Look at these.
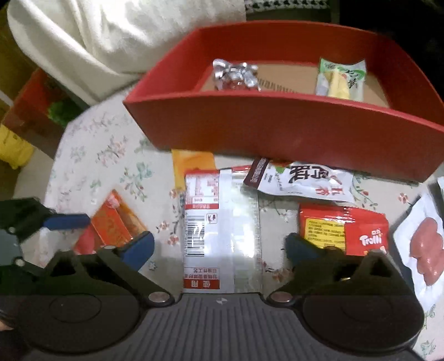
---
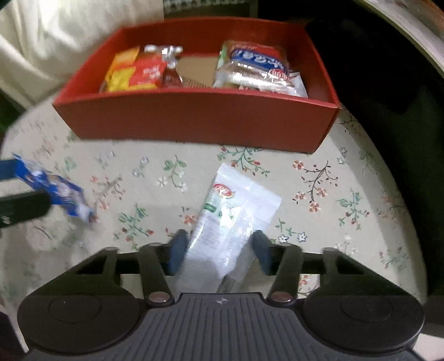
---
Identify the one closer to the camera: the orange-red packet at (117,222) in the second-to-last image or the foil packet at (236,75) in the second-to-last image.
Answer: the orange-red packet
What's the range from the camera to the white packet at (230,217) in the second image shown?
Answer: ~0.145 metres
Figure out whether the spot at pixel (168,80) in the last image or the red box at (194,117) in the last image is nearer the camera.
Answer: the red box at (194,117) in the last image
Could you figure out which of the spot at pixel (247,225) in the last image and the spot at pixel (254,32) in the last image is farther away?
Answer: the spot at pixel (254,32) in the last image
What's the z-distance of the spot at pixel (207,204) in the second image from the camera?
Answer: ~0.151 metres
